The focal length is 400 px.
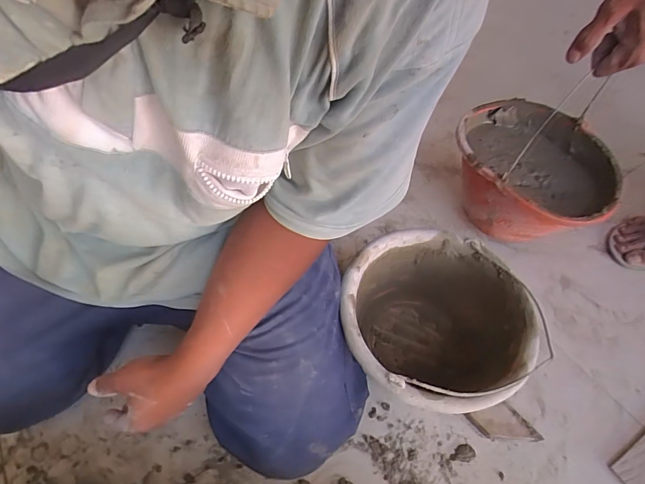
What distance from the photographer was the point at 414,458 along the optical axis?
56.0 centimetres

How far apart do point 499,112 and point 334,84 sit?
55.8cm

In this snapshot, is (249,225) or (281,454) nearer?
(249,225)

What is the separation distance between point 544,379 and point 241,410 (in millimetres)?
458

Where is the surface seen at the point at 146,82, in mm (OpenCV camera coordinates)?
(-105, -95, 237)

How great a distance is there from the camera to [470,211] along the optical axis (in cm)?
72.8

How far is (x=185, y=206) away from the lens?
351mm

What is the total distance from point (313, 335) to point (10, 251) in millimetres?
365

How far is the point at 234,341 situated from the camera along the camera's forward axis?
418 millimetres

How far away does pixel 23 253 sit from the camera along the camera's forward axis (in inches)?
18.08

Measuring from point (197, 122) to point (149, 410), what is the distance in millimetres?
320

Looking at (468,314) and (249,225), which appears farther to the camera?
(468,314)

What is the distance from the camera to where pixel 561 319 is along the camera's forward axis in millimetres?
668

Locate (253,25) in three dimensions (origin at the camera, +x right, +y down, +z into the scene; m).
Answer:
(-0.036, -0.115, 0.209)

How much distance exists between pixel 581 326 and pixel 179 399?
610 millimetres

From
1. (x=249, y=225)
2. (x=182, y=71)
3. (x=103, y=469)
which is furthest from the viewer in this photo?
(x=103, y=469)

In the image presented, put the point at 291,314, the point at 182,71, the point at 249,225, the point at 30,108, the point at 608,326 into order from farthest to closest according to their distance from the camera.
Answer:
the point at 608,326, the point at 291,314, the point at 249,225, the point at 30,108, the point at 182,71

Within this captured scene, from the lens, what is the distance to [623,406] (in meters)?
0.580

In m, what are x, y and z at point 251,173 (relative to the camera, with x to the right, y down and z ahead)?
(-0.049, -0.047, 0.276)

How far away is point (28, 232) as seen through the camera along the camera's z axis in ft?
1.504

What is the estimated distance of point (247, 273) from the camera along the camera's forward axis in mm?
400

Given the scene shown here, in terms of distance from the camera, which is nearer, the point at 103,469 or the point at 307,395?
the point at 307,395

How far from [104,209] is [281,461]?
345mm
